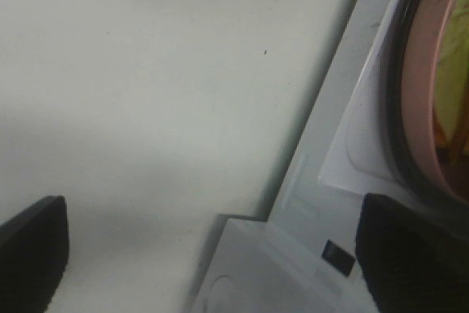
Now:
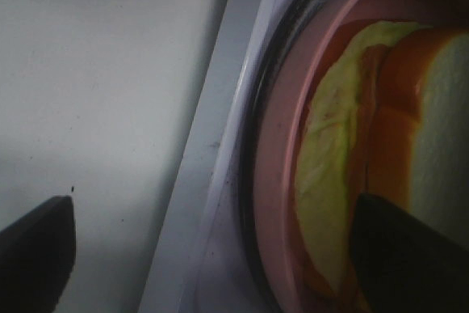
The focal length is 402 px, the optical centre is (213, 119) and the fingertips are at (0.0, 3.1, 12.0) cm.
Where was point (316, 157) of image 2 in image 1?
[452, 36]
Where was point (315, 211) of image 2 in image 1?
[445, 78]
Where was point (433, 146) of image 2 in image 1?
out of view
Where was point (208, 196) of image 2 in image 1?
[366, 62]
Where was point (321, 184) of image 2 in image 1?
[452, 58]
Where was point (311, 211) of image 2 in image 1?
[442, 77]
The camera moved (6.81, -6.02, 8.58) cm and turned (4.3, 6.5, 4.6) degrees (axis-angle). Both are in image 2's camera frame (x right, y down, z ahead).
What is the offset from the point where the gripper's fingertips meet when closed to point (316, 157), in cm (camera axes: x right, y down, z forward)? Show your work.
Same point in image 1: (452, 36)
Lens distortion: small
Without the rotation = (452, 36) rotated by (-4.3, -6.5, -4.6) degrees = (386, 55)
Parallax in y = 55 - 157 = -102 px
Pixels from centre = 55 - 119 = -64 px
Depth = (focal length * move down - pixels from centre * move ahead) / parallax = (402 * (-6.02) - (-64) * 8.58) / (-102) = (-2420.04 - (-549.12)) / (-102) = -1870.92 / (-102) = 18.3 cm
Right of the camera = (x - centre x) * depth / focal length = (316 - 213) * 18.3 / 402 = 4.7 cm
Down from the camera = (y - centre y) * depth / focal length = (157 - 119) * 18.3 / 402 = 1.7 cm
From the fingertips = (right, down, depth) - fingertips = (4.7, 1.7, 18.3) - (0.0, 3.1, 12.0) = (4.7, -1.4, 6.3) cm
Would closing now pinch that exact spot? no
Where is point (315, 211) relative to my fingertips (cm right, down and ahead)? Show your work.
Same point in image 1: (445, 78)
Lens distortion: small
Without the rotation = (445, 78) rotated by (-4.3, -6.5, -4.6) degrees = (384, 94)
Parallax in y = 94 - 211 = -117 px
Pixels from centre = 94 - 119 = -25 px
Depth = (focal length * move down - pixels from centre * move ahead) / parallax = (402 * (-6.02) - (-25) * 8.58) / (-117) = (-2420.04 - (-214.5)) / (-117) = -2205.54 / (-117) = 18.9 cm
Right of the camera = (x - centre x) * depth / focal length = (315 - 213) * 18.9 / 402 = 4.8 cm
Down from the camera = (y - centre y) * depth / focal length = (211 - 119) * 18.9 / 402 = 4.3 cm
From the fingertips = (right, down, depth) - fingertips = (4.8, 4.3, 18.9) - (0.0, 3.1, 12.0) = (4.8, 1.2, 6.9) cm
Would closing now pinch that exact spot? no
